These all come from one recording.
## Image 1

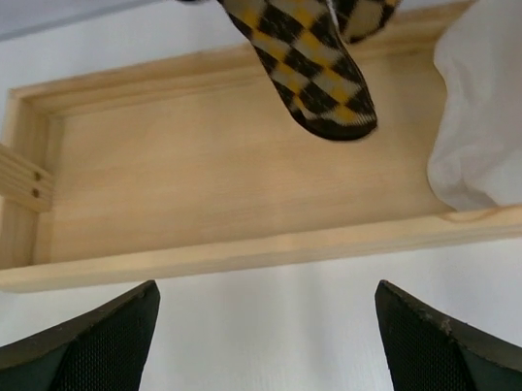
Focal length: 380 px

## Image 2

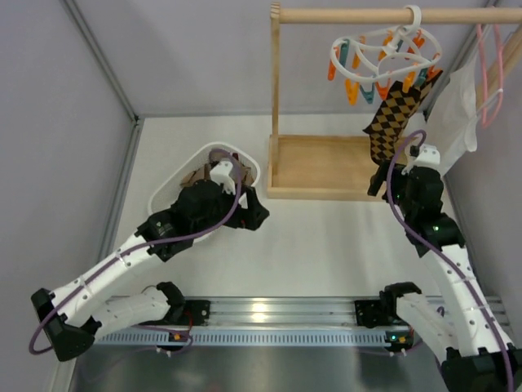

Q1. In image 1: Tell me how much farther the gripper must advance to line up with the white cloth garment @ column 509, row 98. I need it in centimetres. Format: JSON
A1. {"value_cm": 19.4}

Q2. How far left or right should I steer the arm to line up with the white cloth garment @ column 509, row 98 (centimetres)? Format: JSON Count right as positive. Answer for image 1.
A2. {"right_cm": 18.9}

